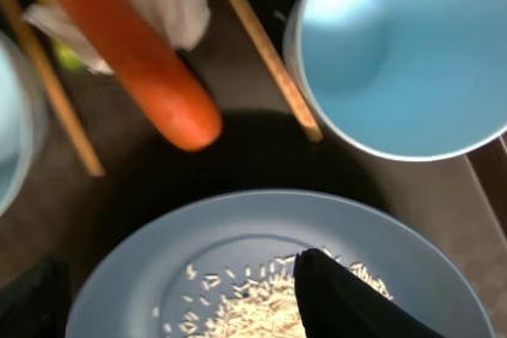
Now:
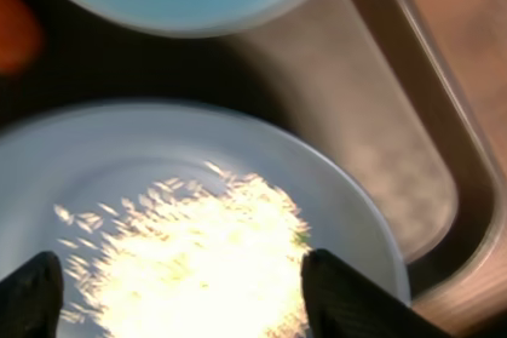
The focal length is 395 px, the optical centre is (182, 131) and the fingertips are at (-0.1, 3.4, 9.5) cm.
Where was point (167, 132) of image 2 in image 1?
[301, 218]
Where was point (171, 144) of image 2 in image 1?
[299, 226]
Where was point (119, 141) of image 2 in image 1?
[258, 219]
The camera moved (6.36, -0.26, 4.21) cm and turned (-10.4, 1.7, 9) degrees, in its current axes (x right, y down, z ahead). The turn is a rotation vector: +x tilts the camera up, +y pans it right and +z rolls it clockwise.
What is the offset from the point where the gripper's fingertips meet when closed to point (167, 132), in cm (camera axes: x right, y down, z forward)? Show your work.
Match in image 1: (301, 218)
Lens distortion: small
With the camera's turn undone = (301, 218) rotated by (10.4, -1.7, -9) degrees = (292, 127)
Parallax in x = 292 − 167 = 125 px
Pixels from centre = 292 − 182 = 110 px
Depth = (focal length × move right − pixels from centre × move ahead) / parallax = (395 × 6.36 − 110 × 4.21) / 125 = (2512.2 − 463.1) / 125 = 2049.1 / 125 = 16.4 cm
Right of the camera = (x − centre x) × depth / focal length = (167 − 182) × 16.4 / 395 = -0.6 cm
Down from the camera = (y − centre y) × depth / focal length = (132 − 131) × 16.4 / 395 = 0.0 cm
From the fingertips = (right, down, depth) − fingertips = (-0.6, 0.0, 16.4) − (-0.1, 3.4, 9.5) = (-0.5, -3.4, 6.9) cm
Would the fingertips close on that exact spot? no
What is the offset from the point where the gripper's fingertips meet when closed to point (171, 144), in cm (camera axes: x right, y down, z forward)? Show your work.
Match in image 1: (299, 226)
Lens distortion: small
With the camera's turn undone = (299, 226) rotated by (10.4, -1.7, -9) degrees = (291, 135)
Parallax in x = 291 − 171 = 120 px
Pixels from centre = 291 − 182 = 109 px
Depth = (focal length × move right − pixels from centre × move ahead) / parallax = (395 × 6.36 − 109 × 4.21) / 120 = (2512.2 − 458.89) / 120 = 2053.31 / 120 = 17.1 cm
Right of the camera = (x − centre x) × depth / focal length = (171 − 182) × 17.1 / 395 = -0.5 cm
Down from the camera = (y − centre y) × depth / focal length = (144 − 131) × 17.1 / 395 = 0.6 cm
From the fingertips = (right, down, depth) − fingertips = (-0.5, 0.6, 17.1) − (-0.1, 3.4, 9.5) = (-0.4, -2.8, 7.6) cm
Would the fingertips close on that exact spot? no
